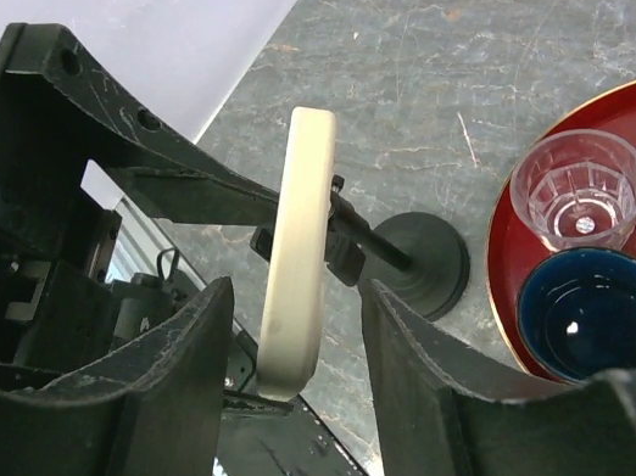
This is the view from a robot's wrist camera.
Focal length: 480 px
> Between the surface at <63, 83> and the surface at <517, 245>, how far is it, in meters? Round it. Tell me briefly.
About 0.38m, straight-line.
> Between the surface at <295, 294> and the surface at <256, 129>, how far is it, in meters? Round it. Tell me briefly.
About 0.58m, straight-line.
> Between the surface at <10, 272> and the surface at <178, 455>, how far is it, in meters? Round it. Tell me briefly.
About 0.11m, straight-line.
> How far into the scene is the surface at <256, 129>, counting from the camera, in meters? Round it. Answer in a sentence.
It's 0.66m away.
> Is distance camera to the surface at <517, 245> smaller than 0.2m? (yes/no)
No
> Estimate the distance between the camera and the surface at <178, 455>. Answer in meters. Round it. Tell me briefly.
0.08m or so.
